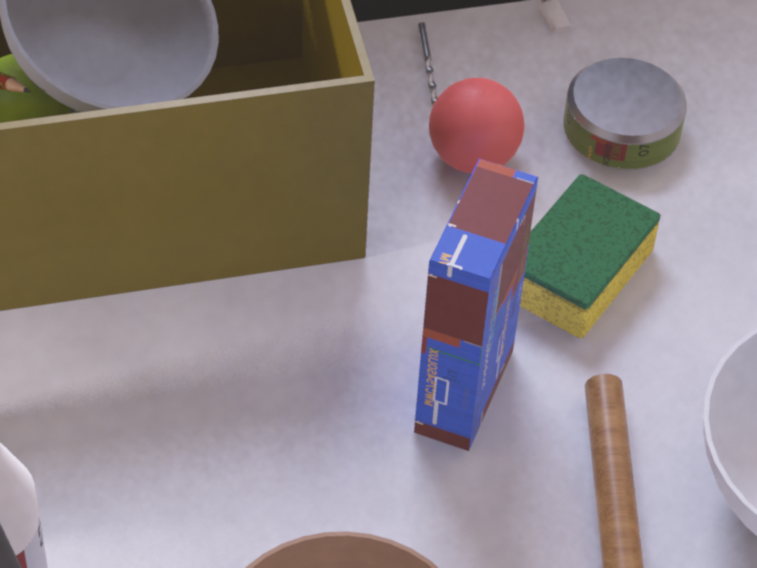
Q1. Which object has the greater depth, the box at (473, 302) or the can at (624, 113)?
A1. the can

Q2. what depth is the spot at pixel (413, 90) at
A2. ~1.52m

Q3. For this image, determine the depth of the ball at (476, 123).
A3. ~1.42m

Q4. Checking: how far is the spot at pixel (4, 418) from my camera right now?
A4. ~1.32m

Q5. Estimate the true distance between the spot at pixel (197, 92) and the ball at (476, 123).
A5. ~0.22m

Q6. Please tell me the depth of the spot at pixel (320, 258) as seen from the camera.
A6. ~1.40m

Q7. Please tell me the depth of the spot at pixel (282, 281) as seen from the camera.
A7. ~1.40m

